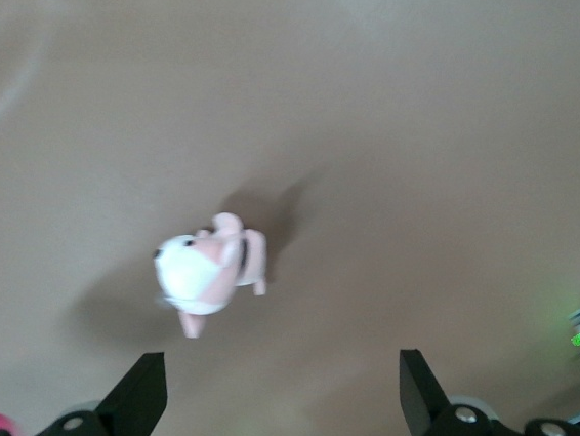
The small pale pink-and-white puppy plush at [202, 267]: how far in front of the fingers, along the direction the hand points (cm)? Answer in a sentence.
In the gripper's forward direction, the gap from the tips to the small pale pink-and-white puppy plush at [202, 267] measures 34.3 cm.

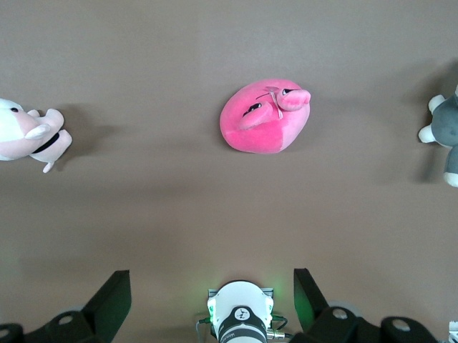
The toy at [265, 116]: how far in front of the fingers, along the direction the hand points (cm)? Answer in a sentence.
In the gripper's forward direction, the gap from the tips to the toy at [265, 116] measures 33.7 cm.

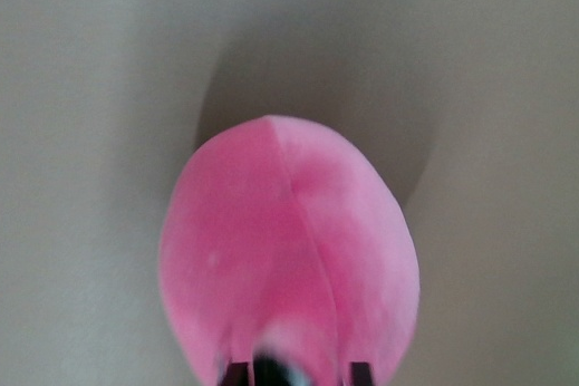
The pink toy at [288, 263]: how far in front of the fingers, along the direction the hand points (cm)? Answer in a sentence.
In the gripper's forward direction, the gap from the tips to the pink toy at [288, 263] measures 1.2 cm.

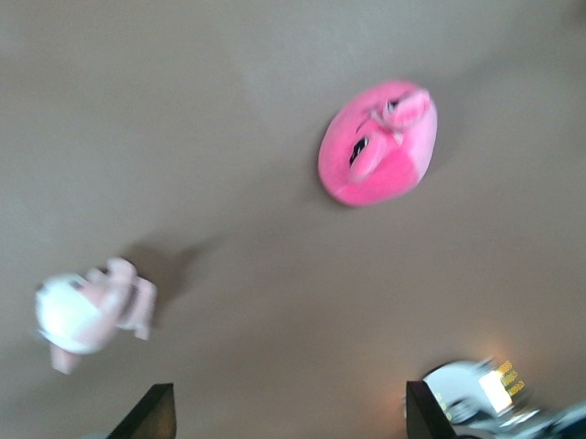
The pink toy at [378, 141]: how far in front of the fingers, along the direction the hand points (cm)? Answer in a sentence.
In the gripper's forward direction, the gap from the tips to the pink toy at [378, 141] measures 32.6 cm.

